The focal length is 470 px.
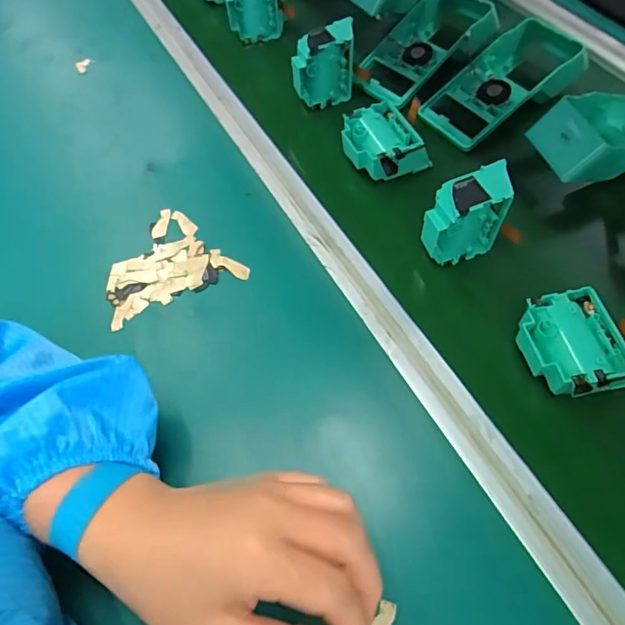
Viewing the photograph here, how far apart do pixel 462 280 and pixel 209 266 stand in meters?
0.236

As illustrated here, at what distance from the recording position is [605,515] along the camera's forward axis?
0.336 meters

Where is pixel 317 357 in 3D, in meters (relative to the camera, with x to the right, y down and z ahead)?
(0.005, 0.037, 0.398)

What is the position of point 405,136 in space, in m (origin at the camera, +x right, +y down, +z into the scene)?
(0.092, -0.175, 0.472)

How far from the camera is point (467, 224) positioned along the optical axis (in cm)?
39.9

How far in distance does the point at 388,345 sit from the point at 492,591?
18.4cm

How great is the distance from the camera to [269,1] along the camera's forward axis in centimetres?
60.1

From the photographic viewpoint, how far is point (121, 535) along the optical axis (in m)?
0.232

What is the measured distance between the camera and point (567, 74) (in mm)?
521

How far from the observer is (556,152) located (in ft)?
1.505

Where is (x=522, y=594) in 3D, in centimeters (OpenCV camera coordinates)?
(13.2, 17.8, 29.9)

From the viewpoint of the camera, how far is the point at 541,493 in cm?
33.0

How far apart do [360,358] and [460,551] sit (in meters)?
0.156

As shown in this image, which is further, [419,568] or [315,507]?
[419,568]

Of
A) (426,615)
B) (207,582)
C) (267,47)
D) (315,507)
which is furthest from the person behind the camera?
(267,47)

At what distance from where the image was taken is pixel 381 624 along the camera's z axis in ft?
0.974

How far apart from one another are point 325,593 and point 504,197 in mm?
315

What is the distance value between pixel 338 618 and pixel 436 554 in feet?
0.424

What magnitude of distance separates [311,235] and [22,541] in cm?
32.2

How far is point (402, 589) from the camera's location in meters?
0.308

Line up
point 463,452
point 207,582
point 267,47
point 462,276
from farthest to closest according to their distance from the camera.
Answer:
point 267,47
point 462,276
point 463,452
point 207,582

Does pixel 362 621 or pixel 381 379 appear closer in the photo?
pixel 362 621

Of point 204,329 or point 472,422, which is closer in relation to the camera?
point 472,422
